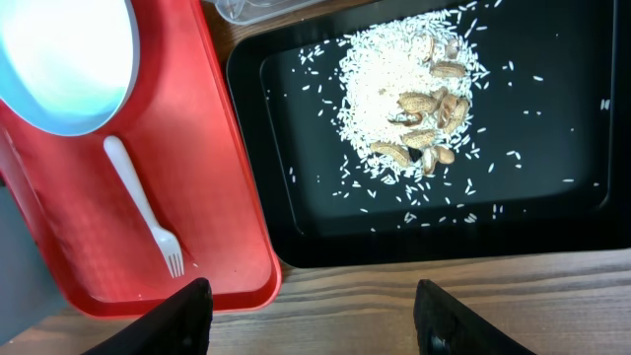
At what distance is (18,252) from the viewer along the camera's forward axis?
1.205ft

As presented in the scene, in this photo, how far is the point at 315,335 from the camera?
0.331m

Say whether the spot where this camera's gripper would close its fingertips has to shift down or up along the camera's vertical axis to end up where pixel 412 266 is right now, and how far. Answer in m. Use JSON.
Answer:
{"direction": "down", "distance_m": 0.045}

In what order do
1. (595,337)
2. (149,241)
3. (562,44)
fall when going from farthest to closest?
(149,241) → (595,337) → (562,44)

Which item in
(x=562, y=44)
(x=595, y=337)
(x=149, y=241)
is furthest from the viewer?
(x=149, y=241)

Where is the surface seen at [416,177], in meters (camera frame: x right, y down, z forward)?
(0.085, 0.001, 0.261)

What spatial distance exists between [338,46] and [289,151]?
94 millimetres

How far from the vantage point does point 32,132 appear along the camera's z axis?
0.343 meters

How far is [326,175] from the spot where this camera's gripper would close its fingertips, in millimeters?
188

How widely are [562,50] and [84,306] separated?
0.545 meters

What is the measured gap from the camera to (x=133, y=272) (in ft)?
1.207

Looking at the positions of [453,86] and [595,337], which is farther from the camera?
[595,337]

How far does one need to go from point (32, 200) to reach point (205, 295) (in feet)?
1.332

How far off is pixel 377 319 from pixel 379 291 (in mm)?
32

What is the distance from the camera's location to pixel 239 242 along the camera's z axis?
0.320 m

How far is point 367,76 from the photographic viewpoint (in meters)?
0.246

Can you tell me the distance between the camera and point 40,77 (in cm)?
31.5

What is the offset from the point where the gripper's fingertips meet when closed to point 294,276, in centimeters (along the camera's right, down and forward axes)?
(-1.8, 6.4, 22.1)

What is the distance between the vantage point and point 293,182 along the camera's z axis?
0.288 meters

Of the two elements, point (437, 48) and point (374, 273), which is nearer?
point (437, 48)

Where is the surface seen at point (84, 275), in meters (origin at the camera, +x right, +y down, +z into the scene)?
(-0.281, 0.122, 0.389)

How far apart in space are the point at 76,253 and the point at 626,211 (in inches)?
21.03

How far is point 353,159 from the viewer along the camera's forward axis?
269 mm

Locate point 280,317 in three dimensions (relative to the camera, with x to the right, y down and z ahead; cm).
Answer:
(-3.4, 14.8, 33.5)

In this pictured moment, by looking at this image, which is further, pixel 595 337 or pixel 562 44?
pixel 595 337

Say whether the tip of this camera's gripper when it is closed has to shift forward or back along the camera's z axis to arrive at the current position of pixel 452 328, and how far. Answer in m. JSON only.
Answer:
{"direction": "back", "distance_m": 0.024}

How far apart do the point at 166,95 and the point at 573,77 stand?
323mm
